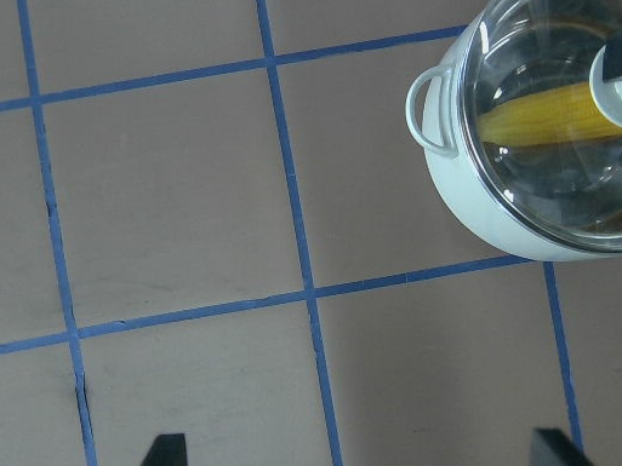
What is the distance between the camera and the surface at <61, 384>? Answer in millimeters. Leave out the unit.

554

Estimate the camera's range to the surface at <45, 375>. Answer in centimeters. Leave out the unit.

55

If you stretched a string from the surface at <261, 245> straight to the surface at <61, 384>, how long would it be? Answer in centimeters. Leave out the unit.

24

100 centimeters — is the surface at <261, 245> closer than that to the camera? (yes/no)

yes

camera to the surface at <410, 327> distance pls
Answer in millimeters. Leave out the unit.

558

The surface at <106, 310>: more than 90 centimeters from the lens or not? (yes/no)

no

